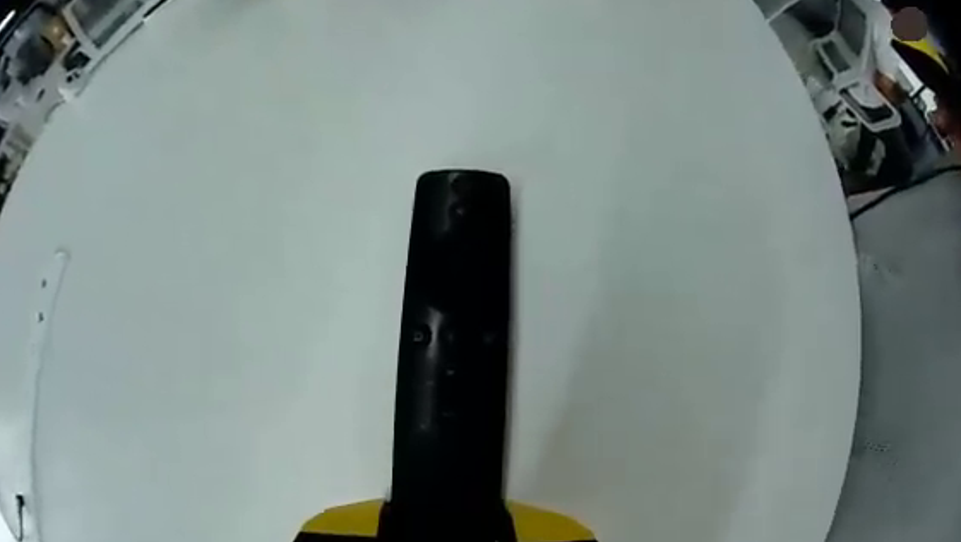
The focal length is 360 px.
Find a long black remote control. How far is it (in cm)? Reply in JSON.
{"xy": [446, 511], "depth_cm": 10.3}
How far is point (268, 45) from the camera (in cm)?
18.2
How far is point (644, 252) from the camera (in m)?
0.137
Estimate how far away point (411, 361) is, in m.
0.116
